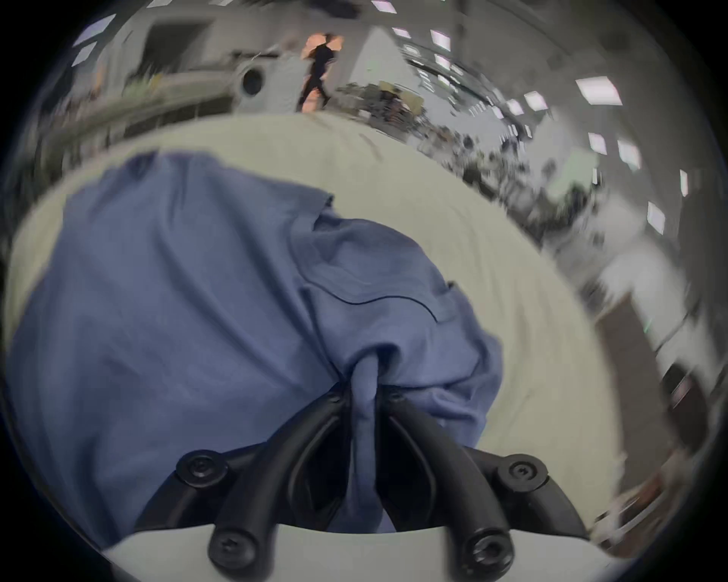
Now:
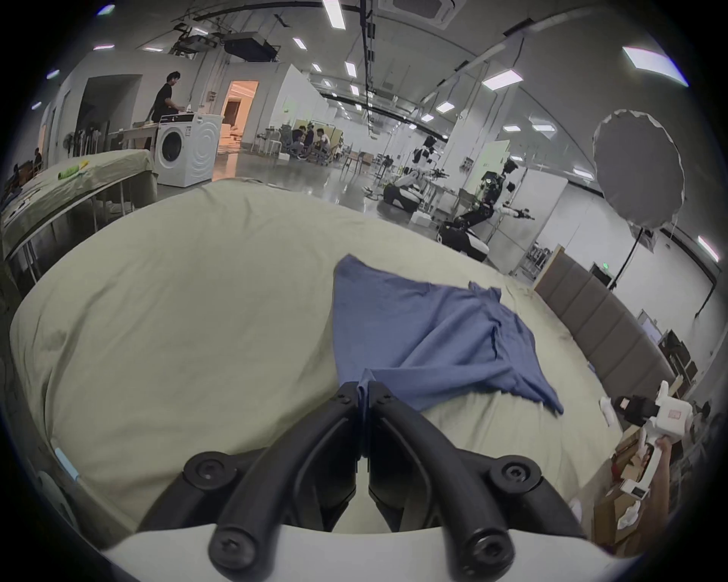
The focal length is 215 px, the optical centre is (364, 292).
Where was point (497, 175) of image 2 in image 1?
[583, 189]
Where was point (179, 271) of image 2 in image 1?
[316, 184]
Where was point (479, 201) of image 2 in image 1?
[561, 209]
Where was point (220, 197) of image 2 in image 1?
[333, 127]
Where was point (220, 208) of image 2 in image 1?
[339, 136]
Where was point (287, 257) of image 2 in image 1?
[440, 210]
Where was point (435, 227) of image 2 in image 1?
hidden
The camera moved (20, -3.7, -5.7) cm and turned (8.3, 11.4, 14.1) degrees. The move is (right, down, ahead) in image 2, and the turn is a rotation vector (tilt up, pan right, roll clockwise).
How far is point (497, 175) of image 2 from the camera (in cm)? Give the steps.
Match in image 1: (583, 189)
Lens distortion: too large to triangulate
Estimated depth: about 208.3 cm
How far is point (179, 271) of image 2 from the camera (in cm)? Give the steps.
Match in image 1: (316, 184)
Lens distortion: too large to triangulate
Estimated depth: about 29.8 cm
